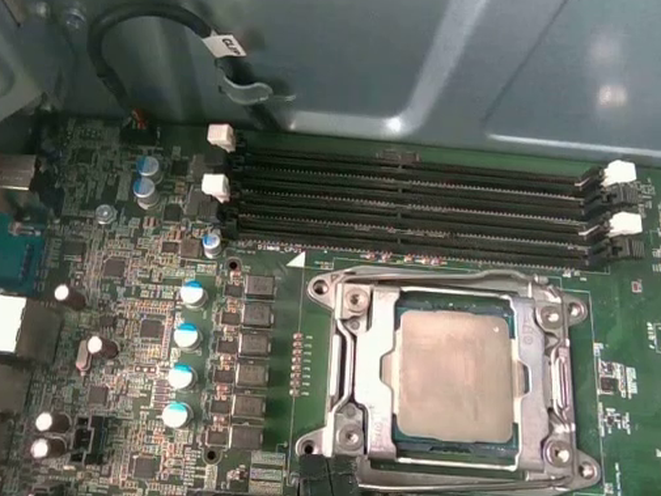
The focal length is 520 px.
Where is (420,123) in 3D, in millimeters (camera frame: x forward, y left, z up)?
(204, -34, 47)

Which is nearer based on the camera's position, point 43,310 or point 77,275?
point 43,310

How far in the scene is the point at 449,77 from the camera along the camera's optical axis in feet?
0.586

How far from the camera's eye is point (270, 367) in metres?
0.177

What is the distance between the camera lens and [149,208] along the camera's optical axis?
0.629 feet

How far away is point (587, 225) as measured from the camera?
0.664ft

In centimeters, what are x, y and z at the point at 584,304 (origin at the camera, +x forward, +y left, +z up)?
(19.6, -9.3, -2.1)

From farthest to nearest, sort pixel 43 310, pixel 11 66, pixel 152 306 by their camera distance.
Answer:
pixel 152 306 > pixel 43 310 > pixel 11 66

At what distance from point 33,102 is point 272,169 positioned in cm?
8.4

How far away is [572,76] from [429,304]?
87 millimetres

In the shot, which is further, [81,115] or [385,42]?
[81,115]

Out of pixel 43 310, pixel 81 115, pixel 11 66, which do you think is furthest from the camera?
pixel 81 115

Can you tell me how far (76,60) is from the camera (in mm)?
166

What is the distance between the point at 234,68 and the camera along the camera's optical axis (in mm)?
181

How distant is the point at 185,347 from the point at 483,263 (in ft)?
0.369

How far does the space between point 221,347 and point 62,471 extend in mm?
65

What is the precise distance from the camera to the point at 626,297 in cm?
20.0

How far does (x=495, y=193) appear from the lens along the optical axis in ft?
0.681

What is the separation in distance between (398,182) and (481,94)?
0.042 m

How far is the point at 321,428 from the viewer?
0.563ft

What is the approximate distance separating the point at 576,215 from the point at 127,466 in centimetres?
18.5

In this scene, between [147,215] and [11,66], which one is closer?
[11,66]

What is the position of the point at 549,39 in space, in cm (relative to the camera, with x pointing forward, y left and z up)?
(16.1, -6.4, 6.1)
